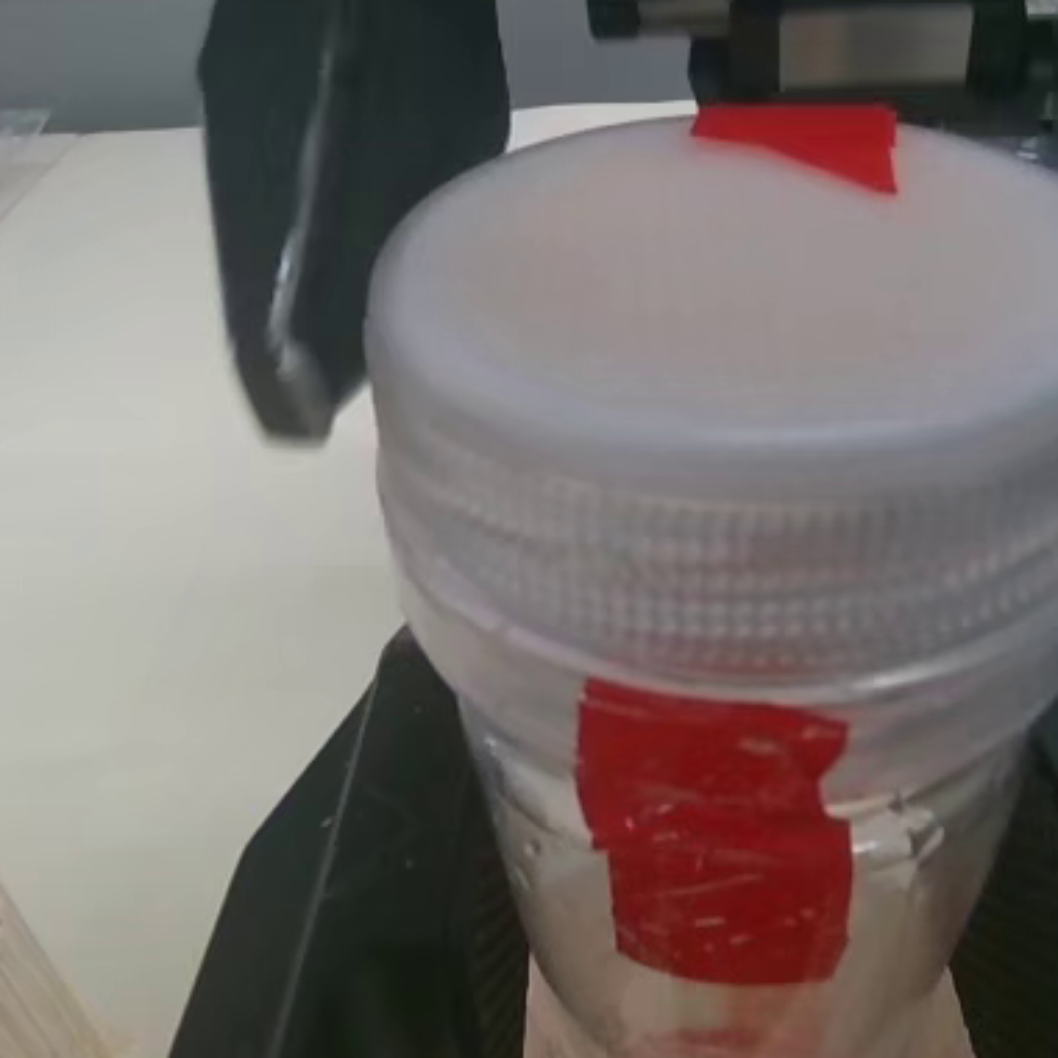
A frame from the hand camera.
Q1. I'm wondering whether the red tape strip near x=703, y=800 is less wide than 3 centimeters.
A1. yep

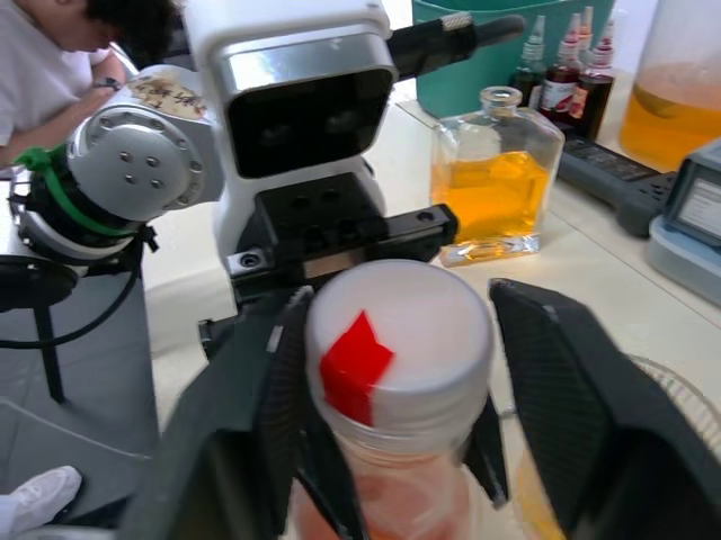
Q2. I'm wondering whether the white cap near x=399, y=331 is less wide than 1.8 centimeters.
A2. nope

